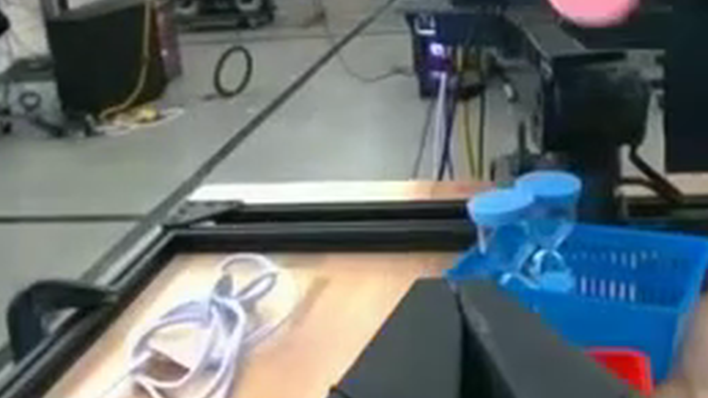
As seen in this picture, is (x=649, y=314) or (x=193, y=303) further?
(x=193, y=303)

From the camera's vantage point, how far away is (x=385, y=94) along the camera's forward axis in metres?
4.395

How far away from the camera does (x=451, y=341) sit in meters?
0.085

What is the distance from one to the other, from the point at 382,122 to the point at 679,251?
338.6cm

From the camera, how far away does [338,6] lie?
567.1 centimetres

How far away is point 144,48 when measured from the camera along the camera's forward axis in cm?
461.0

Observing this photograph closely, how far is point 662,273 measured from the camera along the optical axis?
0.598 meters

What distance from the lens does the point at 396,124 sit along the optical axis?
388.9cm

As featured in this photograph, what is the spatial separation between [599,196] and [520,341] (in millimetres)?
646

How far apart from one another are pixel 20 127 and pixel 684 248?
4.406m

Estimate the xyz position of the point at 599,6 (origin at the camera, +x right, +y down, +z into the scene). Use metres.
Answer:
(0.132, -0.103, 0.468)

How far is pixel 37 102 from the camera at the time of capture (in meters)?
4.536

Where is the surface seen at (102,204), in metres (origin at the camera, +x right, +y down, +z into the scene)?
(-0.951, 0.017, 3.402)

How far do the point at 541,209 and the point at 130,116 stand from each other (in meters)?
4.159

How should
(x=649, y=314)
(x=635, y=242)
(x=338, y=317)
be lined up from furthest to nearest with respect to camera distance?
(x=338, y=317) > (x=635, y=242) > (x=649, y=314)

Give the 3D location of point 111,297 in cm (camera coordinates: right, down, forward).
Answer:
(-18.3, 7.4, 68.0)

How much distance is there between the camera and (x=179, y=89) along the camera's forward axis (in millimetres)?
4967

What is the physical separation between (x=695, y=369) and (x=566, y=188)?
13.7 centimetres

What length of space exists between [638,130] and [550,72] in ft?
0.285

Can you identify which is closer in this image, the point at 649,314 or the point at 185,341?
the point at 649,314

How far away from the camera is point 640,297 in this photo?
1.993 ft

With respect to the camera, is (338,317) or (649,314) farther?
(338,317)

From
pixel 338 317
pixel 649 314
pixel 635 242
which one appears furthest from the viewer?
pixel 338 317
